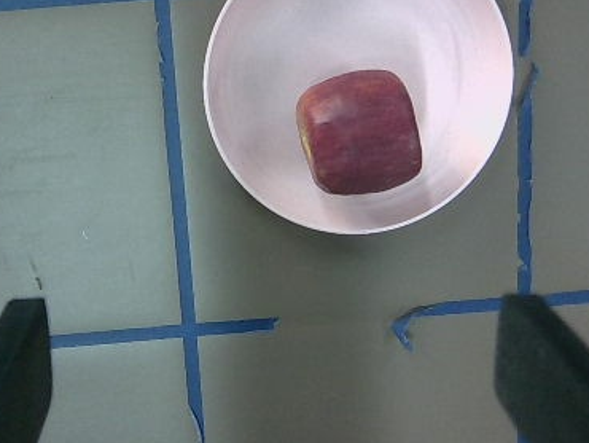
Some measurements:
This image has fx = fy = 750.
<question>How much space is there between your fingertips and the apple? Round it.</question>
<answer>Around 28 centimeters, I'd say.</answer>
